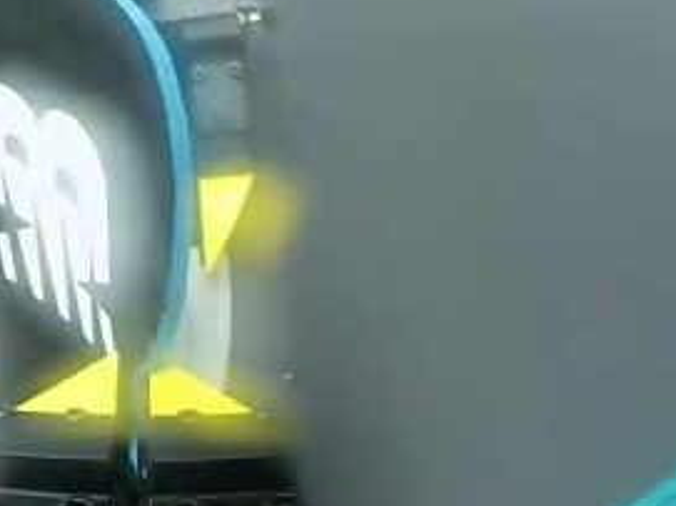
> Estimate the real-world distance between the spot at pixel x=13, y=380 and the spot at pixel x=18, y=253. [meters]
0.033 metres
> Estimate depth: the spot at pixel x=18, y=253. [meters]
0.099 metres
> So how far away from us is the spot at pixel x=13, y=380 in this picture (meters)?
0.106 metres
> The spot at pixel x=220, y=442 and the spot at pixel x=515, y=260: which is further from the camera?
the spot at pixel x=515, y=260
